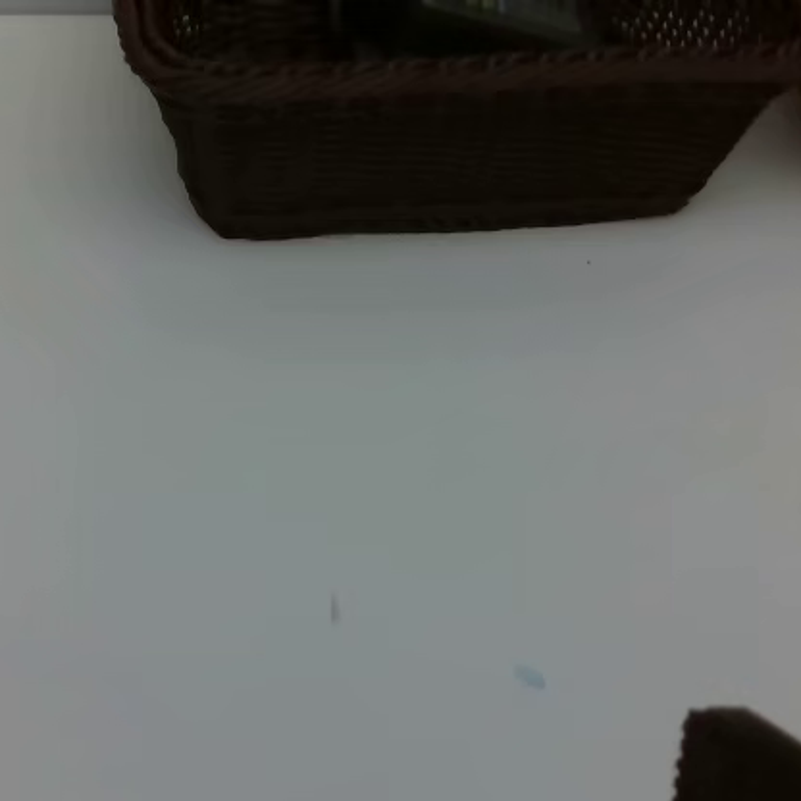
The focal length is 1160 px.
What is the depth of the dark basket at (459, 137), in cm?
49.7
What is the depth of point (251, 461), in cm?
46.4
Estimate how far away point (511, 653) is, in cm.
42.2
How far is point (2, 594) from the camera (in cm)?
42.2
